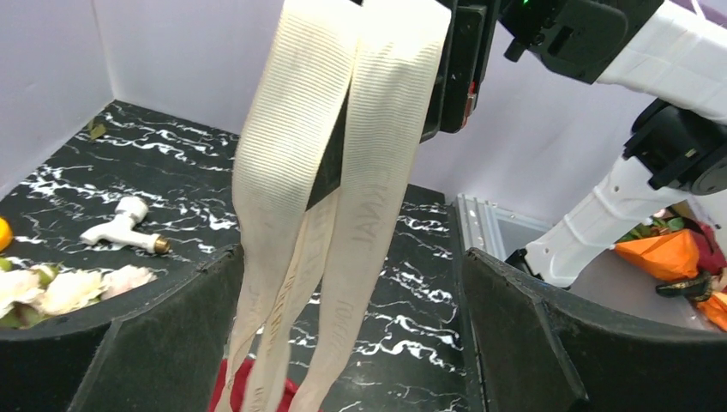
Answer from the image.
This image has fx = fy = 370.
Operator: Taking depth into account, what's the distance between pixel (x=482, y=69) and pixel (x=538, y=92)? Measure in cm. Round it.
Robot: 57 cm
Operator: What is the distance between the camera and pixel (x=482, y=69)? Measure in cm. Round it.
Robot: 16 cm
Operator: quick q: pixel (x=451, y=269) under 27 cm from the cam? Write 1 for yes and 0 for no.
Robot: 0
